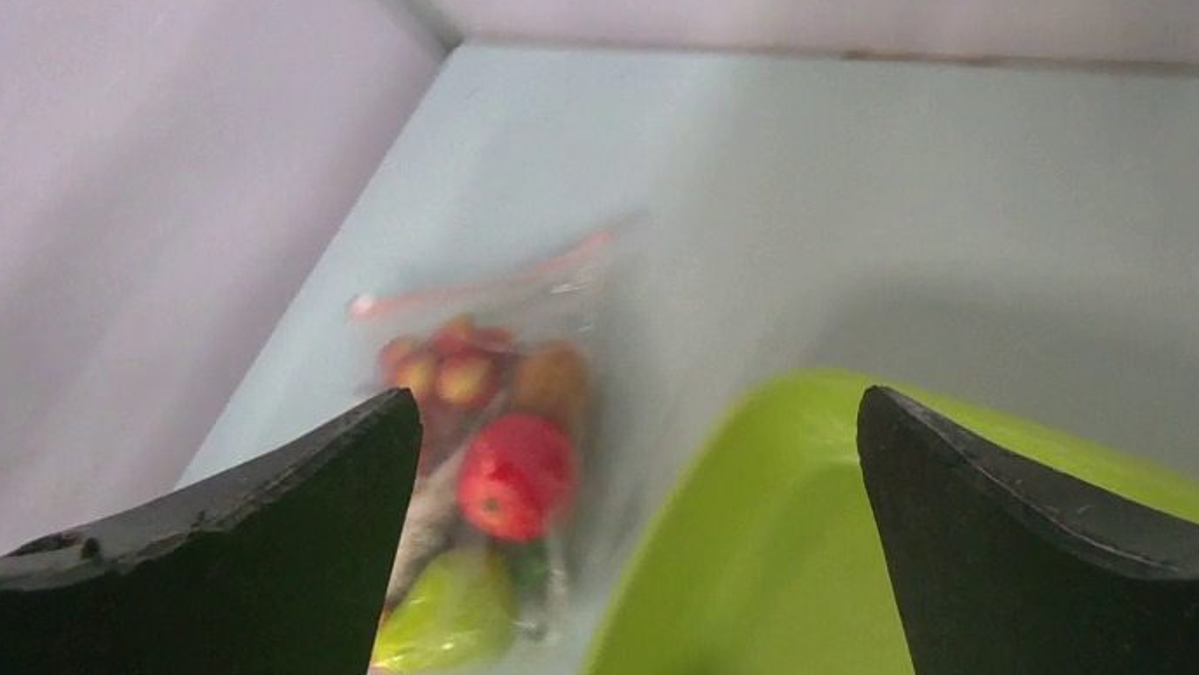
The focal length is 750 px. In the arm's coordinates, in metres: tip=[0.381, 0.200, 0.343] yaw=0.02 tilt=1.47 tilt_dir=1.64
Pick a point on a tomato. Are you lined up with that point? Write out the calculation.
Tomato: pixel (513, 487)
Spot straight below the gripper: (916, 644)
Offset right in the image: about -0.204 m
Offset up in the image: about 0.090 m
Image right, in the arm's axes = (cos(yaw), sin(yaw)) = (cos(0.02), sin(0.02)) = (1.000, 0.020)
Image up, in the arm's axes = (-sin(yaw), cos(yaw)) = (-0.020, 1.000)
Move = offset right * image right + offset up * image up = -0.204 * (1.000, 0.020) + 0.090 * (-0.020, 1.000) = (-0.206, 0.086) m
Goal = tip + move = (0.381, 0.200) + (-0.206, 0.086) = (0.175, 0.286) m
Distance to move = sqrt((-0.206)^2 + 0.086^2) = 0.223 m
Lined up (within 0.02 m)? 0.223 >= 0.02, so no
